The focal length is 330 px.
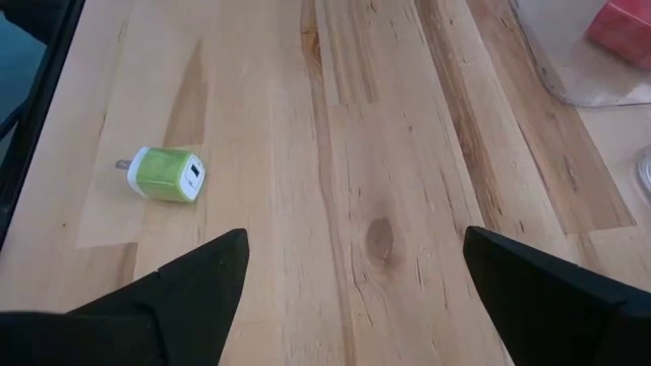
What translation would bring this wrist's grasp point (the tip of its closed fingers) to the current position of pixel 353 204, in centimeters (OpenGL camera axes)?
(0.3, 0.4, -10.4)

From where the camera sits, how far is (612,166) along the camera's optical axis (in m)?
0.212

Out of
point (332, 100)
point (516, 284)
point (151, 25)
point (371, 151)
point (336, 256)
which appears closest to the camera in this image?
point (516, 284)

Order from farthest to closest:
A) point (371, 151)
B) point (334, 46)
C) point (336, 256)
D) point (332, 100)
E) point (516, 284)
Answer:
point (334, 46) → point (332, 100) → point (371, 151) → point (336, 256) → point (516, 284)

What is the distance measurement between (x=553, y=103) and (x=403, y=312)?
0.605 feet

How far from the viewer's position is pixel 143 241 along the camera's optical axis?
0.698 feet

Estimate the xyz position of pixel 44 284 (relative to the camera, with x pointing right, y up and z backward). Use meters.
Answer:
(-0.182, -0.064, -0.205)

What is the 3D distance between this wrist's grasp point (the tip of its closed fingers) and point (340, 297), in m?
0.094

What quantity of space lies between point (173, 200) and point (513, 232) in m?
0.216

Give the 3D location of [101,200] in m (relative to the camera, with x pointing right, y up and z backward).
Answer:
(-0.161, -0.012, -0.228)

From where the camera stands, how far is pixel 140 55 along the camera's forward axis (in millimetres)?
287

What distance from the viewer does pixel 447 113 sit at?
0.782 ft

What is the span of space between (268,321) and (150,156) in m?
0.125

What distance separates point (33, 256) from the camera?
0.214 meters

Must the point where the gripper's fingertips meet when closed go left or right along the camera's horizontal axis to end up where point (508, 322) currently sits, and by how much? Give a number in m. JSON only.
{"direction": "right", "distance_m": 0.036}

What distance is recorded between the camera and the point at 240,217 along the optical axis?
21.5 cm

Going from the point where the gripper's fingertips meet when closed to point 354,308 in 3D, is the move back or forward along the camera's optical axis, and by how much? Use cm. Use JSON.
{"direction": "forward", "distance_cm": 7.7}

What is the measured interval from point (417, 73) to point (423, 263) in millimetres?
147

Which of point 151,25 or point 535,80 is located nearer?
point 535,80

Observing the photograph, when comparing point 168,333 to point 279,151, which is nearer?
point 168,333

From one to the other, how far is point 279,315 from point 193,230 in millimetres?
79

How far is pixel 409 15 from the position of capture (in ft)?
0.932

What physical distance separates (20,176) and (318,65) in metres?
0.238

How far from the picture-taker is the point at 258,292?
0.637 feet

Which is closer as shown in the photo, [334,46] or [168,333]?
[168,333]

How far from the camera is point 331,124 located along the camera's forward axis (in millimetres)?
241

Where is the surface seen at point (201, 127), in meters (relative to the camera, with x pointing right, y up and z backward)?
(-0.099, 0.042, -0.249)
